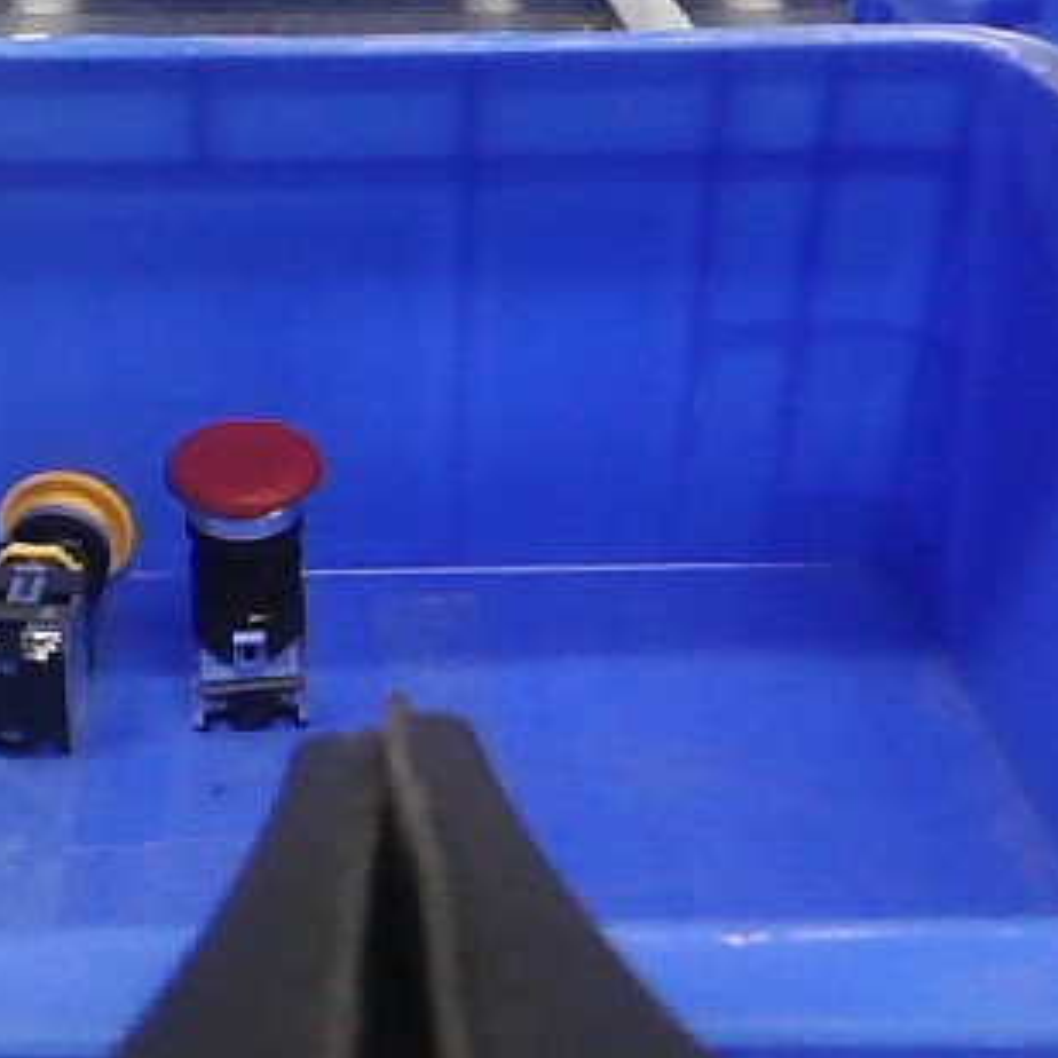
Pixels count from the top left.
**Set the gripper width for the dark red domed button at pixel (242, 472): how wide is it?
1: 2.0 cm
2: 1.1 cm
3: 3.7 cm
4: 6.7 cm**
3: 3.7 cm

**Which is nearer to us in this shot, the dark red domed button at pixel (242, 472) or the yellow-orange capped button at pixel (60, 492)?
1: the yellow-orange capped button
2: the dark red domed button**
2: the dark red domed button

